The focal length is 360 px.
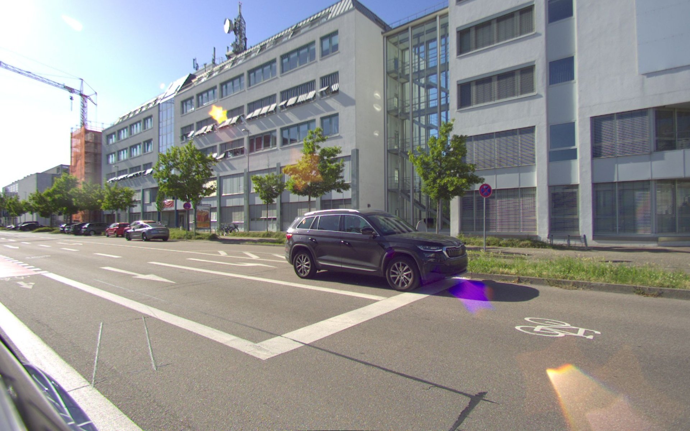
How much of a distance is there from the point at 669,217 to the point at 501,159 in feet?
28.2

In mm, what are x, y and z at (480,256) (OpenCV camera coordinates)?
(3770, 1102, 9585)

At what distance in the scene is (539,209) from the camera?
2068 centimetres

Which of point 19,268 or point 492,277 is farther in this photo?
point 19,268

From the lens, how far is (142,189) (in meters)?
55.8

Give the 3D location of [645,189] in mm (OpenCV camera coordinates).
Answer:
(15453, -1237, 18119)

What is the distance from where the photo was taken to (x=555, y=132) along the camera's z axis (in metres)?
23.5

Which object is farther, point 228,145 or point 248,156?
point 228,145

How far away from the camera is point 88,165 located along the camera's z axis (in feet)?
233

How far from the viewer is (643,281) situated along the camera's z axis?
6654 millimetres

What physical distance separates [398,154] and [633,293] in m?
26.3

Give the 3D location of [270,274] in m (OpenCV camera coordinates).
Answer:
(-1.90, 1.59, 9.81)

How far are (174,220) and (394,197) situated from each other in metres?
31.7

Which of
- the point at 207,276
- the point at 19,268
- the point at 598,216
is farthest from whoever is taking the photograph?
the point at 598,216

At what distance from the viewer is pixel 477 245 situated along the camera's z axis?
18856 mm

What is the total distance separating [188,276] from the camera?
31.4 ft

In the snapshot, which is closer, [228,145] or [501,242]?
[501,242]

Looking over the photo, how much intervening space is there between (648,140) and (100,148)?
8512cm

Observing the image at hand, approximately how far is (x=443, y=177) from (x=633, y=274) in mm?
15533

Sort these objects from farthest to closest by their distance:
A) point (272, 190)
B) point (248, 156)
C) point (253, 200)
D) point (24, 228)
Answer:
point (24, 228), point (253, 200), point (248, 156), point (272, 190)

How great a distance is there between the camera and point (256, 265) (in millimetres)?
12035

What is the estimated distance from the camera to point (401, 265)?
277 inches

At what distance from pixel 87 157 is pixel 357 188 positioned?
66619mm
